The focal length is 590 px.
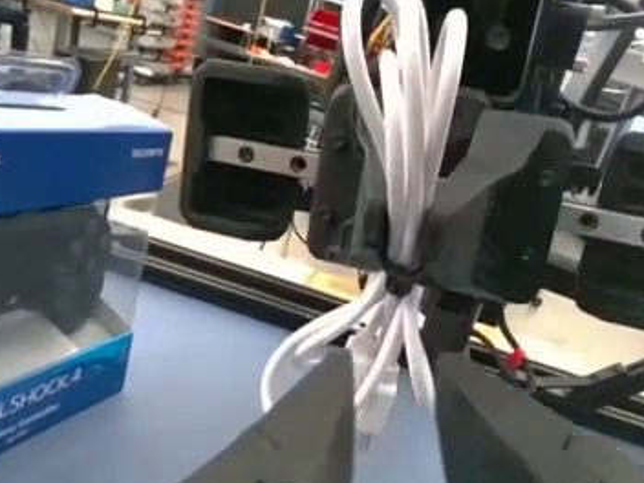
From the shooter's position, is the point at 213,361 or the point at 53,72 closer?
the point at 53,72

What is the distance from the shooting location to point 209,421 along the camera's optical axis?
0.431 metres

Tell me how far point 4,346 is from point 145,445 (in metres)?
0.110

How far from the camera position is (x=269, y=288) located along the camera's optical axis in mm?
682

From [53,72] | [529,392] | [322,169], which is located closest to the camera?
[322,169]

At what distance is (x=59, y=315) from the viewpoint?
368 millimetres

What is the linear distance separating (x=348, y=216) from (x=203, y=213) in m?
0.058

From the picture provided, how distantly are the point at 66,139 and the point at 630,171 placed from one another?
0.264 m

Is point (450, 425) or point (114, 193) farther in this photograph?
point (114, 193)

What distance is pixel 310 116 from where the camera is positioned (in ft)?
0.672

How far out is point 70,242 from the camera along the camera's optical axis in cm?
35.4

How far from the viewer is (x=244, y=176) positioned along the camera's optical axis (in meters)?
0.208

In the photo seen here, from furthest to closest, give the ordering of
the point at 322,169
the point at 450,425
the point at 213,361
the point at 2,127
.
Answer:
the point at 213,361 > the point at 2,127 > the point at 322,169 > the point at 450,425

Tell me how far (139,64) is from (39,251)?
4.633m

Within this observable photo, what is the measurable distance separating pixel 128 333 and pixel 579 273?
326mm

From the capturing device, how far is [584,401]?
1.925 feet

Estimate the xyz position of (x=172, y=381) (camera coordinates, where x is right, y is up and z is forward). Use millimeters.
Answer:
(-118, -112, 469)

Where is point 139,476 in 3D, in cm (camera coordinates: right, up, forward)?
(-11.2, -14.5, 35.9)

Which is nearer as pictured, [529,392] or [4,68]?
[4,68]

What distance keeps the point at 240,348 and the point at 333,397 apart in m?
0.485

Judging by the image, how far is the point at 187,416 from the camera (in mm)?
431

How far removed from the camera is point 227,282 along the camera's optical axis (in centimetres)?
67.3

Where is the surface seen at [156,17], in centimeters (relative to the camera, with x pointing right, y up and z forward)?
(-125.4, 169.7, 463.5)
